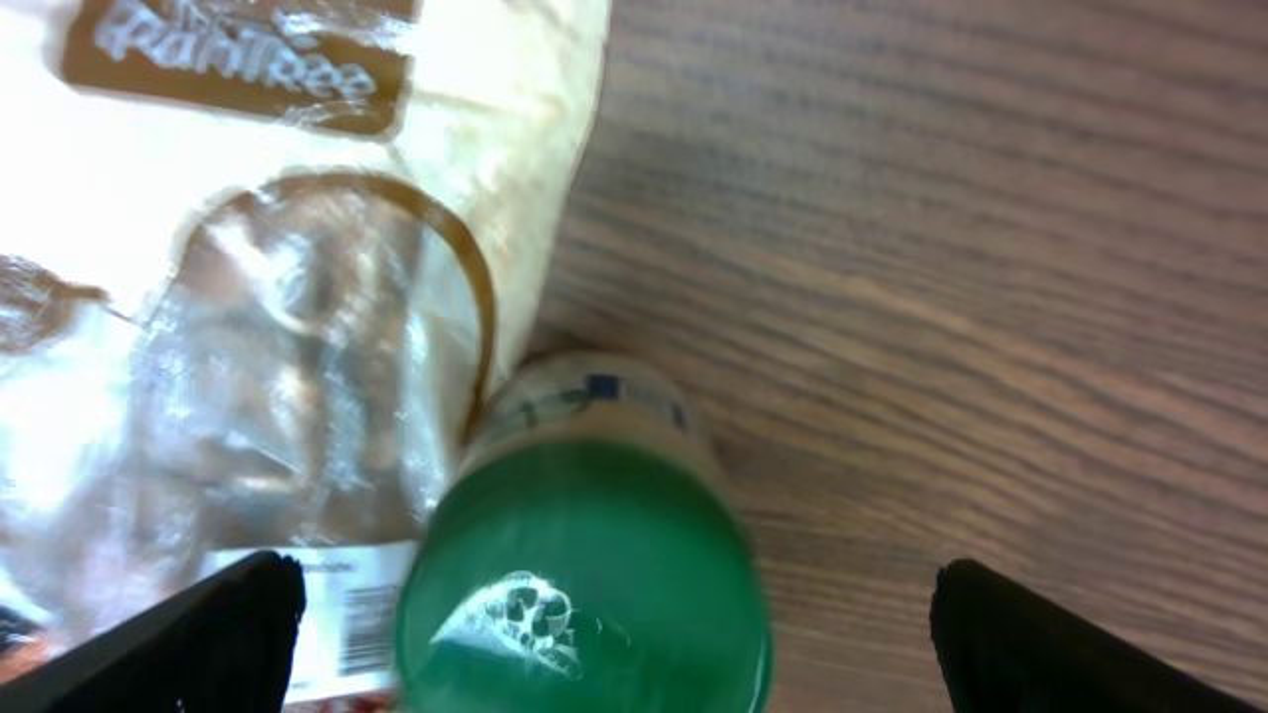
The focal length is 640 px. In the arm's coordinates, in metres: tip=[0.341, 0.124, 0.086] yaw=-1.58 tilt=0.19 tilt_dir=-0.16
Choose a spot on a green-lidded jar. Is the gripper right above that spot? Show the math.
Green-lidded jar: pixel (583, 607)
Going straight down, the gripper lands at: (626, 589)
Error right in the picture ≈ -0.006 m
Error up in the picture ≈ -0.001 m
Picture right, in the arm's axes = (cos(yaw), sin(yaw)) = (cos(-1.58), sin(-1.58)) = (-0.009, -1.000)
Picture up, in the arm's axes = (-sin(yaw), cos(yaw)) = (1.000, -0.009)
Move = error right · picture right + error up · picture up = -0.006 · (-0.009, -1.000) + (-0.001) · (1.000, -0.009) = (-0.001, 0.006) m
Goal = tip + move = (0.341, 0.124) + (-0.001, 0.006) = (0.340, 0.130) m
Length of the move = √((-0.001)² + 0.006²) = 0.006 m
Lined up (within 0.02 m)? 0.006 < 0.02, so yes
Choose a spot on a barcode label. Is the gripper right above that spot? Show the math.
Barcode label: pixel (367, 603)
Going straight down, the gripper lands at: (626, 589)
Error right in the picture ≈ -0.066 m
Error up in the picture ≈ -0.048 m
Picture right, in the arm's axes = (cos(yaw), sin(yaw)) = (cos(-1.58), sin(-1.58)) = (-0.009, -1.000)
Picture up, in the arm's axes = (-sin(yaw), cos(yaw)) = (1.000, -0.009)
Move = error right · picture right + error up · picture up = -0.066 · (-0.009, -1.000) + (-0.048) · (1.000, -0.009) = (-0.047, 0.066) m
Goal = tip + move = (0.341, 0.124) + (-0.047, 0.066) = (0.294, 0.190) m
Length of the move = √((-0.047)² + 0.066²) = 0.081 m
Lined up (within 0.02 m)? 0.081 ≥ 0.02, so no
